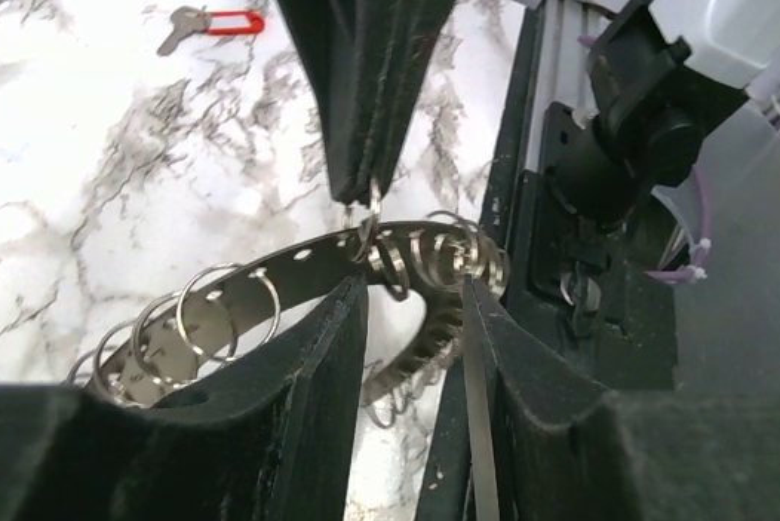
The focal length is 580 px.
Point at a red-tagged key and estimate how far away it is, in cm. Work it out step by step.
Pixel: (224, 21)
Endpoints: (211, 23), (264, 23)
Apparent size = 264 - 211 = 53 px
Actual size ~ 3.7 cm
Depth = focal length * actual size / apparent size = 580 * 3.7 / 53 = 40.5 cm
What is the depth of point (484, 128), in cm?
45.1
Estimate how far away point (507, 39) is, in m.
0.54
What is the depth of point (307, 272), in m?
0.16
